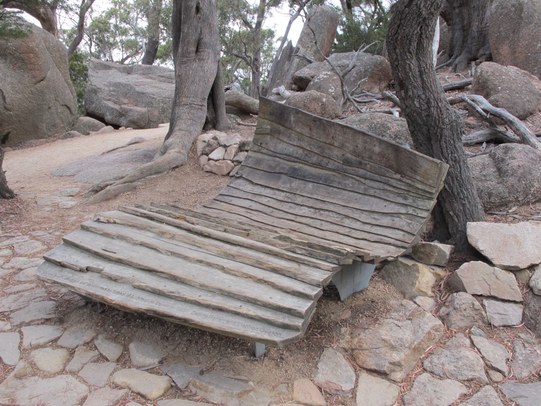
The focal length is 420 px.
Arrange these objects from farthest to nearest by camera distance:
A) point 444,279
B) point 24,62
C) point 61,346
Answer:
1. point 24,62
2. point 444,279
3. point 61,346

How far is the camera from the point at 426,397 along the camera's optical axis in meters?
2.17

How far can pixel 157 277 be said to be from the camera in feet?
7.41

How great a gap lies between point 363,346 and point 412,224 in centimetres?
87

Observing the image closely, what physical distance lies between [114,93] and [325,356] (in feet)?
37.6

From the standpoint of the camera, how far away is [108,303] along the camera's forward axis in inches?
83.6

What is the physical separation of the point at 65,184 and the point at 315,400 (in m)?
5.17

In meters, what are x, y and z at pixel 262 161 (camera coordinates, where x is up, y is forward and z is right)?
(0.37, 3.72, -0.07)

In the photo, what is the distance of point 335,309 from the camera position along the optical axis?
275 centimetres

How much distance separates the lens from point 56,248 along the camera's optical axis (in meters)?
2.59

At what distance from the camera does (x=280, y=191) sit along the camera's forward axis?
11.5ft

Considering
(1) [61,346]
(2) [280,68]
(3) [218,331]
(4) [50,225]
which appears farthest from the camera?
(2) [280,68]

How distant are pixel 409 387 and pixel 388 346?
258mm

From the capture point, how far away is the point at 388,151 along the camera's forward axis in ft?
9.81

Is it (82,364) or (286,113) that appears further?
(286,113)

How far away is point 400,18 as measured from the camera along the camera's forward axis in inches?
127

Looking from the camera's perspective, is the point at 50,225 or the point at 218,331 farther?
the point at 50,225

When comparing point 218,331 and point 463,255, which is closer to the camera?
point 218,331

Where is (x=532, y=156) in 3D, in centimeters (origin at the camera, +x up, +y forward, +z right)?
(43, 385, 240)

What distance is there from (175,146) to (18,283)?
312cm

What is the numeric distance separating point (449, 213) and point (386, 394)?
1714 millimetres

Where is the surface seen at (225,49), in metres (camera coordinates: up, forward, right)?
(6.04, 16.46, -1.75)

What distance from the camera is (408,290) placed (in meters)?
2.93
